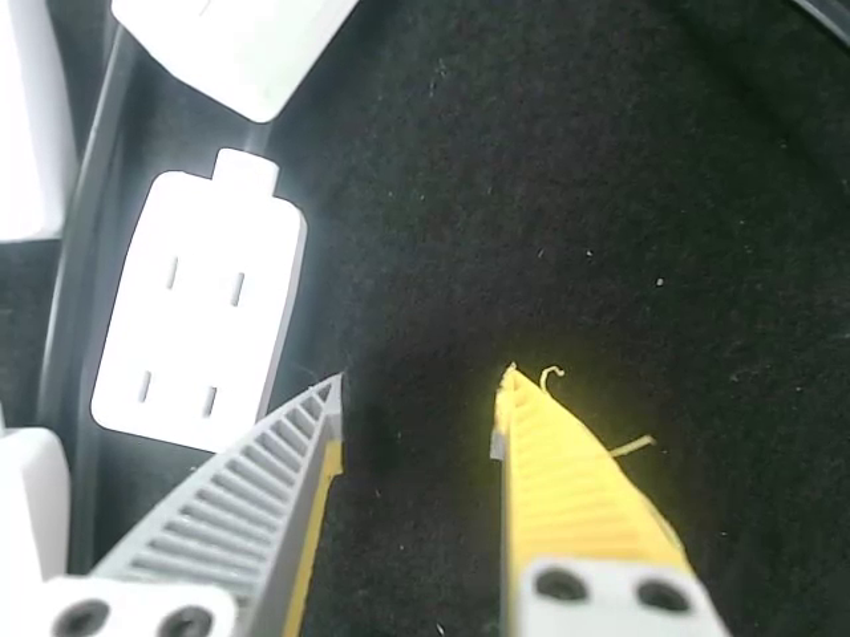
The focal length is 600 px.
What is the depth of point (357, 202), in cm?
13.2
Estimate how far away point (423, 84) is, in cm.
13.1
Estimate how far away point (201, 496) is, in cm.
8.8
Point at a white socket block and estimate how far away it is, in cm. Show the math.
Location: (207, 288)
Edges: (170, 441), (240, 153)
Apparent size = √((240 - 170)² + (441 - 153)²) = 296 px
Physical size ≈ 5.4 cm
Depth = focal length × physical size / apparent size = 600 × 5.4 / 296 = 10.9 cm
